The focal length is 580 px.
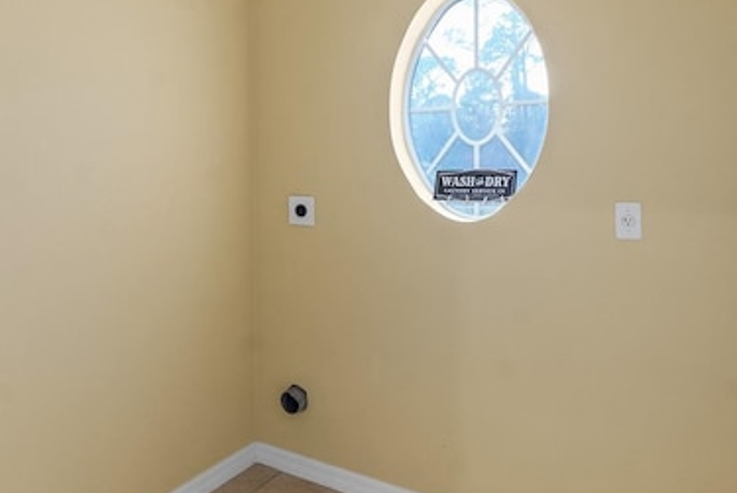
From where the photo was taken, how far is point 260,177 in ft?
8.67

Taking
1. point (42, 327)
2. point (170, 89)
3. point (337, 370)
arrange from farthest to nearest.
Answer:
point (337, 370) > point (170, 89) > point (42, 327)

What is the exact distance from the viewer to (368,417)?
2.52 m

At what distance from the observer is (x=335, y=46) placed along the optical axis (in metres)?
2.38

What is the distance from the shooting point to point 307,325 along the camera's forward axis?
260 cm

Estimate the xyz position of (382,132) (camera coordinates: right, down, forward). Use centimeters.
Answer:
(5, -47, 234)

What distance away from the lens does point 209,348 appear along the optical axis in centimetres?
249

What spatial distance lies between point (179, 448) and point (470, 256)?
1375 mm

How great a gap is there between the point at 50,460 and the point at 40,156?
3.18ft

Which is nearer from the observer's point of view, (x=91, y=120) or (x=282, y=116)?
(x=91, y=120)

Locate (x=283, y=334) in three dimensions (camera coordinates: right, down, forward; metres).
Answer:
(-0.39, 0.39, 2.66)

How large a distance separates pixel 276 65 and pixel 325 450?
1696 millimetres

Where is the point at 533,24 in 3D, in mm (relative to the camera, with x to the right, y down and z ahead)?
(561, -773, 2025)

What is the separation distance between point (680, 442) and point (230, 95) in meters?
2.06

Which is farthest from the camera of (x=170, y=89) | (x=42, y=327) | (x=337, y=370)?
(x=337, y=370)

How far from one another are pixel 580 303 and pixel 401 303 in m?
0.65

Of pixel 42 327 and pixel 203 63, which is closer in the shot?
pixel 42 327

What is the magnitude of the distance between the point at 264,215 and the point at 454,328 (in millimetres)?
982

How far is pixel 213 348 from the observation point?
8.24 ft

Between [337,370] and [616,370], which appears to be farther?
[337,370]

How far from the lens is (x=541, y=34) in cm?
202

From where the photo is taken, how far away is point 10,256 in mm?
1653

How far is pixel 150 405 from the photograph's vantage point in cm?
221
